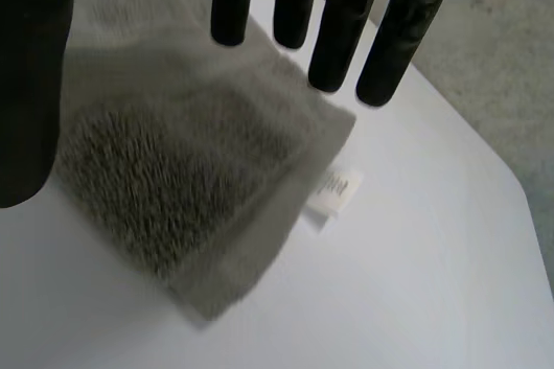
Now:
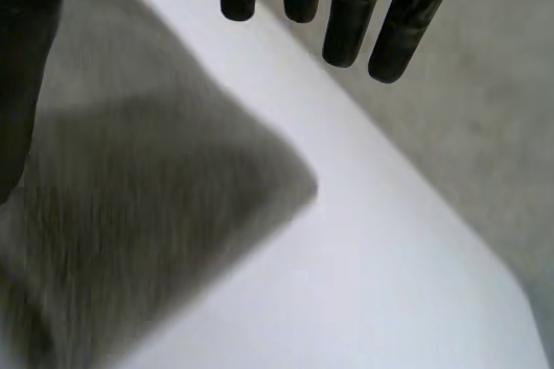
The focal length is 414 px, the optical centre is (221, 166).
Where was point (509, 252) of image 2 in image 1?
[508, 144]
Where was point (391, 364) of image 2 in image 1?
[344, 218]
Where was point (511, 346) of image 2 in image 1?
[499, 227]
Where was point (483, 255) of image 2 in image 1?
[478, 146]
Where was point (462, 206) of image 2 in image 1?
[458, 97]
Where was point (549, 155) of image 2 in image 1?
out of view
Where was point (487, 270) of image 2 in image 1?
[481, 159]
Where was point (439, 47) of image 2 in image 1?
out of view
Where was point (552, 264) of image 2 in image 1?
[553, 154]
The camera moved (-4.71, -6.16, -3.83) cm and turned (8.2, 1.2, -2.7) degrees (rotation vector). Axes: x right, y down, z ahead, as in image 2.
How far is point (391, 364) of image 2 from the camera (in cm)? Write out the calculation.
Same point in image 1: (344, 218)
Lens distortion: small
With the camera's turn undone = (344, 218) rotated by (-8.2, -1.2, 2.7) degrees = (334, 285)
Shift in y = 285 − 364 = -79 px
Pixels from centre = 285 − 166 = 119 px
Depth = (focal length × move down − pixels from centre × move ahead) ÷ shift = (414 × (-6.16) − 119 × (-3.83)) ÷ (-79) = (-2550.24 − (-455.77)) ÷ (-79) = -2094.47 ÷ (-79) = 26.5 cm
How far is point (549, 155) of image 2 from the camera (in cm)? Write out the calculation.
Same point in image 1: out of view, so can't triangulate
Estimated depth ≈ 57.1 cm
